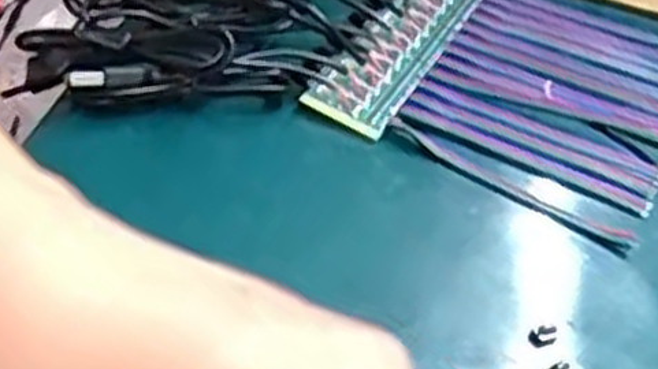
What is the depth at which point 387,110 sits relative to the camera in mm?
398

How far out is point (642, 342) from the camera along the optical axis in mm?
324

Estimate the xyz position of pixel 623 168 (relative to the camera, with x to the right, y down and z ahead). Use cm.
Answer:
(10.6, -0.6, 39.9)

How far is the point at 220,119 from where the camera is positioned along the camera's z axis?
385 mm

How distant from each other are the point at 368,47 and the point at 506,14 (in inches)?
3.42

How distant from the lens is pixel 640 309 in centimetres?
33.6

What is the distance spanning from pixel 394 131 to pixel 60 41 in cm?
12.5

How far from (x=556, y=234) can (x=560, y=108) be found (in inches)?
2.87

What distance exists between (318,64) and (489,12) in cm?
11.8

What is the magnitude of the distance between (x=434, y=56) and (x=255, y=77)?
9.3 centimetres

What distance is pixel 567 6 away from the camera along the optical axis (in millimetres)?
490

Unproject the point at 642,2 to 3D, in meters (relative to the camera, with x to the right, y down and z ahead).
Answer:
(0.144, -0.085, 0.512)

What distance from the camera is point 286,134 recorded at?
15.18 inches

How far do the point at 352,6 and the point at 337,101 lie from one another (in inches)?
2.65

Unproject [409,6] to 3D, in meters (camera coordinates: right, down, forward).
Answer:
(0.034, -0.075, 0.455)

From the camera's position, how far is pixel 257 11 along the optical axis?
412mm

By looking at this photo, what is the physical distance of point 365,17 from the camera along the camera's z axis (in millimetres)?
437

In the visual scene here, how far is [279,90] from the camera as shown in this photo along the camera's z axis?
0.389 meters
